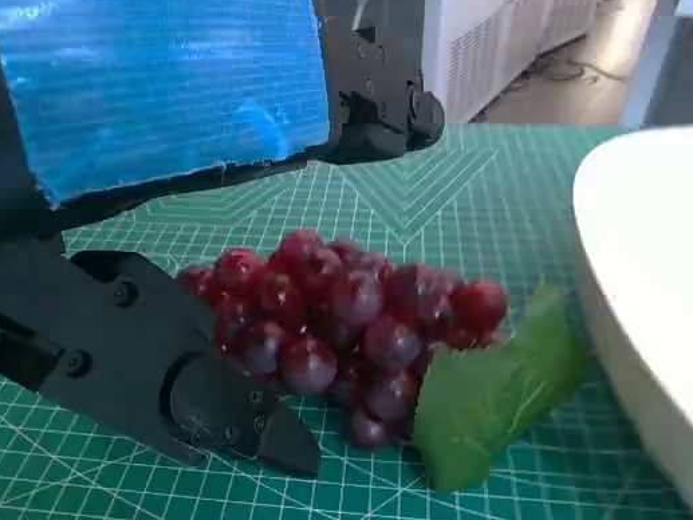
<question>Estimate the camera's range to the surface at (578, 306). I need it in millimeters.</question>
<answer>254 millimeters</answer>
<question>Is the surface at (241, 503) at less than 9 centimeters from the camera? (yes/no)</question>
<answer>no</answer>
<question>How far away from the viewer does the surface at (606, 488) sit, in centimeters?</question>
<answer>18.3 centimeters</answer>
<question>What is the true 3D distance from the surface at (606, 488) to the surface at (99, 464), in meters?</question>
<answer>0.184 meters</answer>
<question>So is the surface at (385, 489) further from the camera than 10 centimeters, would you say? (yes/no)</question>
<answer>yes</answer>
